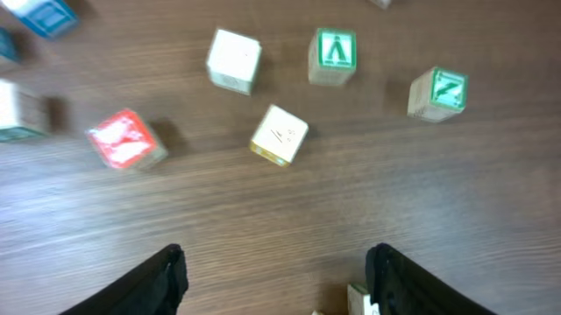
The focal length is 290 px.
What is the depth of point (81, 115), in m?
0.211
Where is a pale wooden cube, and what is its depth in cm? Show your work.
Location: (232, 61)
Opposite edges: (225, 87), (241, 35)
Size in the image = √((241 - 225)² + (87 - 35)²) = 54 px
True size ≈ 3.9 cm
Distance = focal length · true size / size in the image = 290 · 3.9 / 54 = 20.9 cm
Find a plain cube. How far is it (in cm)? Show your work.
Location: (281, 131)
Opposite edges: (259, 125), (298, 147)
Size in the image = √((298 - 259)² + (147 - 125)²) = 45 px
True size ≈ 3.1 cm
Distance = focal length · true size / size in the image = 290 · 3.1 / 45 = 20.0 cm
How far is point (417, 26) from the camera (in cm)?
26.2
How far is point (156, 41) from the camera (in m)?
0.228
